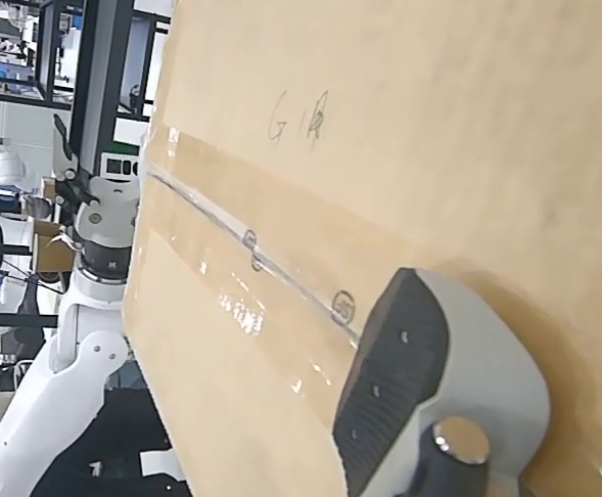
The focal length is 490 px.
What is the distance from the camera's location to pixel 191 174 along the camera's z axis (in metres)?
0.24

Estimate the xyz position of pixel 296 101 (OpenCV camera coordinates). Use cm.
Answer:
(-0.2, -4.7, 16.8)

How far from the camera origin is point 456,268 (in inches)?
4.43

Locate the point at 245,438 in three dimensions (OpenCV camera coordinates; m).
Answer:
(-0.021, 0.074, 0.187)

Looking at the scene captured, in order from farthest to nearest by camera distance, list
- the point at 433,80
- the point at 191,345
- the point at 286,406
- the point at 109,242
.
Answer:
the point at 109,242
the point at 191,345
the point at 286,406
the point at 433,80

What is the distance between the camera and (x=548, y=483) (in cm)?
9.8

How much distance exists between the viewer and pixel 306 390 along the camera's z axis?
0.16 meters

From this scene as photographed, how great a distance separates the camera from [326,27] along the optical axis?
0.15m

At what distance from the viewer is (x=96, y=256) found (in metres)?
0.44

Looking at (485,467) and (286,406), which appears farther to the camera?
(286,406)

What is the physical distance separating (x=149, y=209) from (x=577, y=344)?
0.822ft

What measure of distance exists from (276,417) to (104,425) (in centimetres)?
97.4

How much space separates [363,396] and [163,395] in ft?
0.63

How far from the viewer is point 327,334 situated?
5.94 inches

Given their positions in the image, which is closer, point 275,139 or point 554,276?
point 554,276

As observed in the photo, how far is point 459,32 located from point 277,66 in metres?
0.08

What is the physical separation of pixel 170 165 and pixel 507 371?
22.1 centimetres

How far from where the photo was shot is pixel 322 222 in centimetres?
15.7

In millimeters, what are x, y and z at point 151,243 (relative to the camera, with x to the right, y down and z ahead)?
(-92, 0, 293)

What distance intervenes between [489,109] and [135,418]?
1.09m

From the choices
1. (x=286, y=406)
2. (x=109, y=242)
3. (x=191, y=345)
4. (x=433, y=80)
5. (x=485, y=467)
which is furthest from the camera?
(x=109, y=242)

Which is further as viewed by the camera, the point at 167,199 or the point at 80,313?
the point at 80,313

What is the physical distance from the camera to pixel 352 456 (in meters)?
0.10
